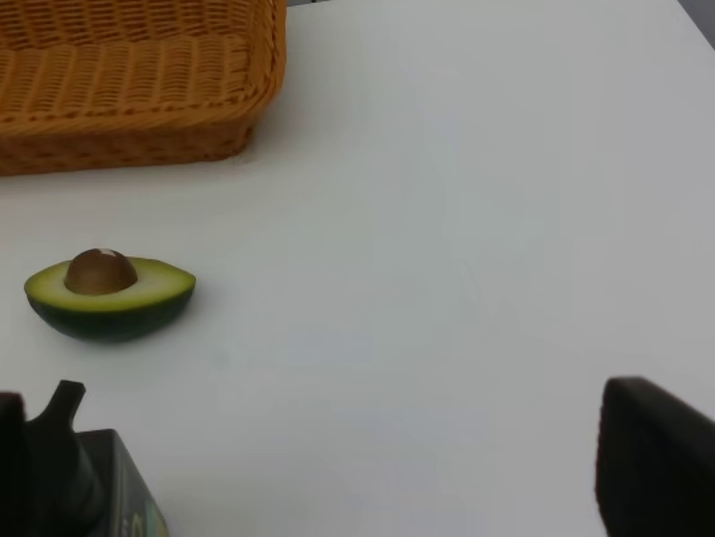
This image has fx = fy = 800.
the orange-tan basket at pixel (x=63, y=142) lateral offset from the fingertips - Left 0.145 metres
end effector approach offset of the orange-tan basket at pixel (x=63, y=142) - 0.397 metres
